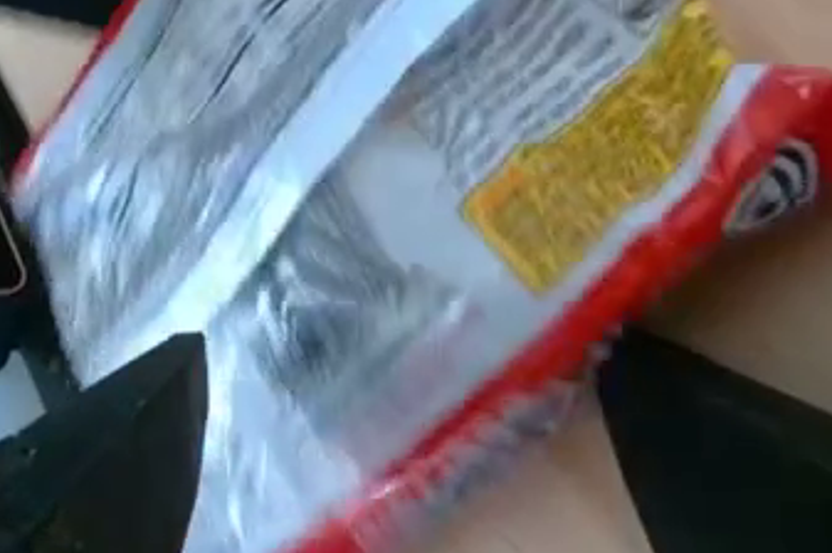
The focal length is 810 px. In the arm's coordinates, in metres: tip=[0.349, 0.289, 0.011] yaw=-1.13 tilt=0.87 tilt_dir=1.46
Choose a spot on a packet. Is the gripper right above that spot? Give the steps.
Packet: pixel (396, 208)
Spot straight below the gripper: (457, 366)
Offset right in the picture ≈ 0.002 m
Offset up in the picture ≈ 0.021 m
Picture right, in the arm's axes = (cos(yaw), sin(yaw)) = (cos(-1.13), sin(-1.13)) = (0.427, -0.904)
Picture up, in the arm's axes = (-sin(yaw), cos(yaw)) = (0.904, 0.427)
Move = offset right × picture right + offset up × picture up = 0.002 × (0.427, -0.904) + 0.021 × (0.904, 0.427) = (0.020, 0.007) m
Goal = tip + move = (0.349, 0.289) + (0.020, 0.007) = (0.369, 0.296) m
Distance to move = √(0.020² + 0.007²) = 0.021 m
Lined up (within 0.02 m)? 0.021 ≥ 0.02, so no
